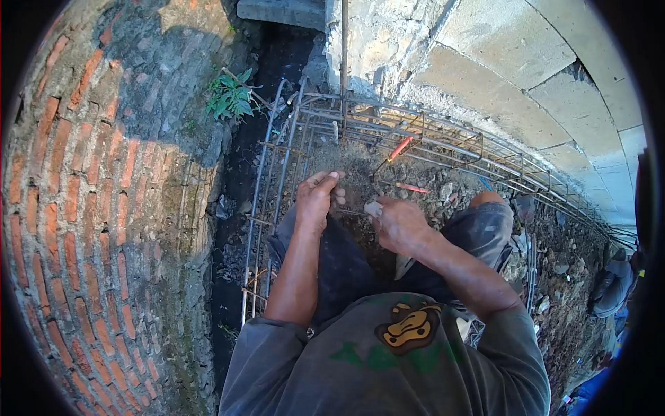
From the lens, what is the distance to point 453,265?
0.265 meters

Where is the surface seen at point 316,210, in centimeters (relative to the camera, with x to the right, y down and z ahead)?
(-1.6, 1.2, 35.0)

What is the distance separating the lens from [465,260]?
0.870ft

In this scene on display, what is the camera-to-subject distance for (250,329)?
0.977 feet

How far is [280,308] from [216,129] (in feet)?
2.542

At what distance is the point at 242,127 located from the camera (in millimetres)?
1021

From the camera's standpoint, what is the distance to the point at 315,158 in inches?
28.19

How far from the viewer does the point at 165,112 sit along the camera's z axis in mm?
535

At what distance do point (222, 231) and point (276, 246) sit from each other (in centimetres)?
68.1

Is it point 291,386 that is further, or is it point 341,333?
point 341,333

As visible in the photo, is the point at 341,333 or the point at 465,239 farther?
the point at 465,239

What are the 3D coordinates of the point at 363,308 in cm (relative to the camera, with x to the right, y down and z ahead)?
(6.5, 18.7, 34.3)

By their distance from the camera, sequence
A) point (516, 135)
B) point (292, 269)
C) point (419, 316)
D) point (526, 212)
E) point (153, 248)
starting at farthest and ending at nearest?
1. point (526, 212)
2. point (153, 248)
3. point (516, 135)
4. point (292, 269)
5. point (419, 316)

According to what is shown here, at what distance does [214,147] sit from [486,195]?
95.9 centimetres

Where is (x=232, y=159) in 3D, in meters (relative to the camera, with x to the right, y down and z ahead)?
(-0.474, -0.216, 0.986)

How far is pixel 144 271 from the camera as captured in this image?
538mm

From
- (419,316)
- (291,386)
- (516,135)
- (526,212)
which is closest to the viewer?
(291,386)

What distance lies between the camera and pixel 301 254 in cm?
34.5

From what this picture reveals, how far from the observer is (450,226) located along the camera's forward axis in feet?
1.318

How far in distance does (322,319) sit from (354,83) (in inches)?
22.35

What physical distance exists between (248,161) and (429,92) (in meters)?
0.835

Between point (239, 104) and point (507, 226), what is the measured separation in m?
0.942
